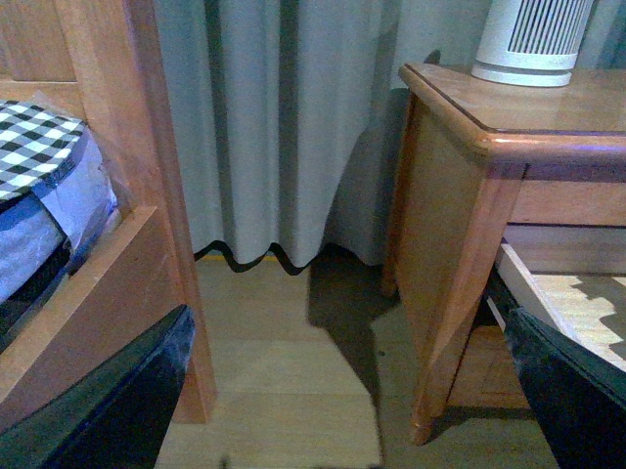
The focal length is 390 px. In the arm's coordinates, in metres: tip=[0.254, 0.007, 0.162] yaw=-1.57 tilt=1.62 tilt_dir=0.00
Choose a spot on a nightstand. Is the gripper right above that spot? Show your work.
Nightstand: at (460, 195)
Spot straight below the gripper: below the picture
Error right in the picture ≈ 0.153 m
Error up in the picture ≈ 0.308 m
Picture right, in the arm's axes = (cos(yaw), sin(yaw)) = (cos(-1.57), sin(-1.57)) = (0.001, -1.000)
Picture up, in the arm's axes = (-sin(yaw), cos(yaw)) = (1.000, 0.001)
Move = error right × picture right + error up × picture up = 0.153 × (0.001, -1.000) + 0.308 × (1.000, 0.001) = (0.308, -0.153) m
Target = tip + move = (0.254, 0.007) + (0.308, -0.153) = (0.562, -0.146) m
Length of the move = √(0.308² + (-0.153)²) = 0.344 m
Lined up (within 0.02 m)? 0.344 ≥ 0.02, so no
